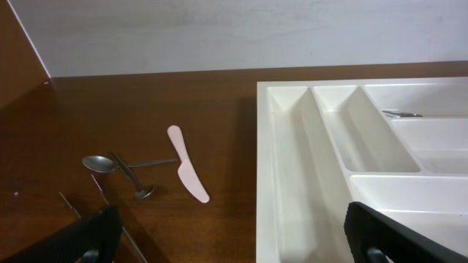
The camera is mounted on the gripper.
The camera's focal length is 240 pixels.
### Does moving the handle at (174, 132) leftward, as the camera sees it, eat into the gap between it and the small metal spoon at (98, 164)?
Yes.

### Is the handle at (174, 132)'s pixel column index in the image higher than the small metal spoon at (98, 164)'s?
Yes.

